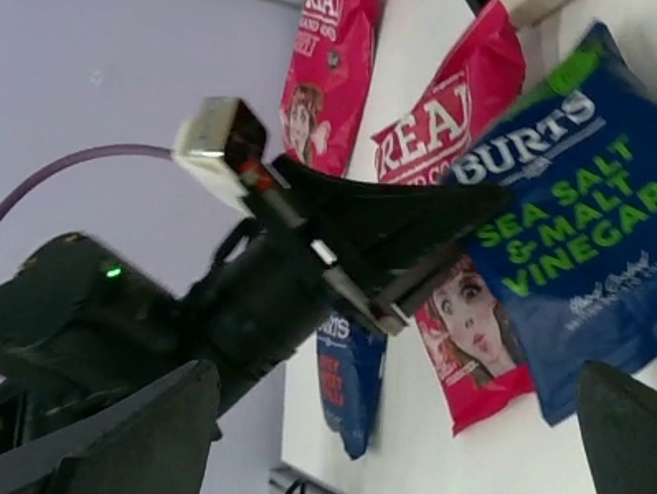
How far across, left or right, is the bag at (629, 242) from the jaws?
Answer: 102 mm to the right.
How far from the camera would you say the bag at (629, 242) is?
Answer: 284 mm.
